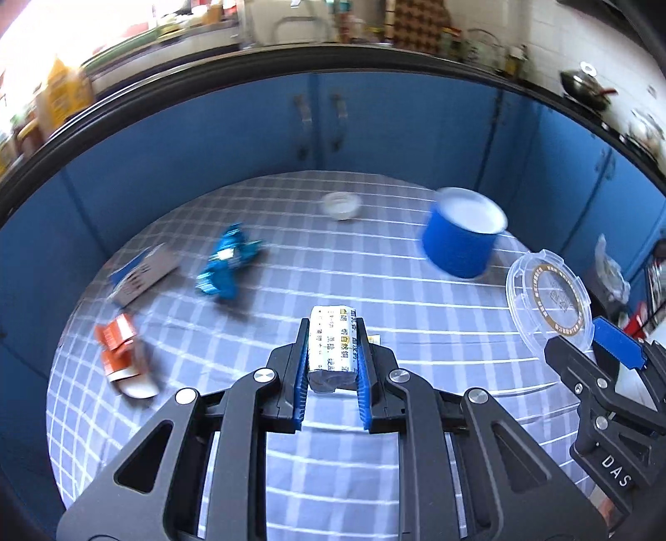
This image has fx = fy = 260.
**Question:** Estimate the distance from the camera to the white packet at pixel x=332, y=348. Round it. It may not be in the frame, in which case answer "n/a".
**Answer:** Close to 9 cm.

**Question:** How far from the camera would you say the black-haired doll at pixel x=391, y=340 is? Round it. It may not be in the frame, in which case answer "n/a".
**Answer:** n/a

